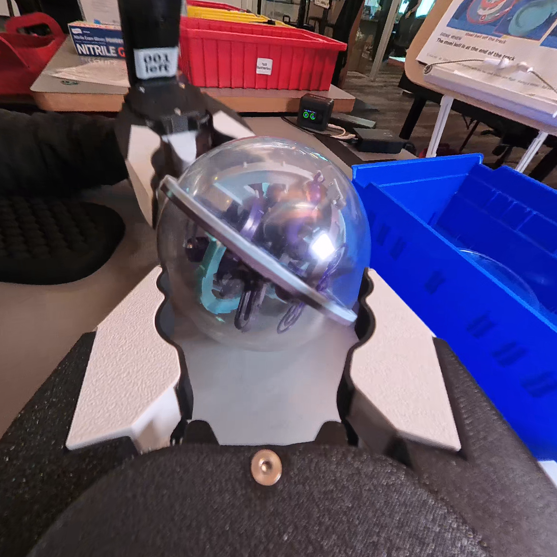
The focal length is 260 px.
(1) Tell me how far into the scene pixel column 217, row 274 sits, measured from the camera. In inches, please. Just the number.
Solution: 5.3
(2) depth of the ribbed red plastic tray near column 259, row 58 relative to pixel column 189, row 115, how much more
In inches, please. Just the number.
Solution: 15.4
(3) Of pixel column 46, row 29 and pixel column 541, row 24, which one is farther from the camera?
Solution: pixel column 46, row 29
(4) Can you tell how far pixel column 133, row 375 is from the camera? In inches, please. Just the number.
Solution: 2.7
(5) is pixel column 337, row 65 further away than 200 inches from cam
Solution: no
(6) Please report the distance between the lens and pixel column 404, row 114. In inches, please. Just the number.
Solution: 142.9
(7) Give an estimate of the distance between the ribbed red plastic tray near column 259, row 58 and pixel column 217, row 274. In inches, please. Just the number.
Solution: 29.0
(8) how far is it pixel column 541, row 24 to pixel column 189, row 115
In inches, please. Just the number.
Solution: 16.4
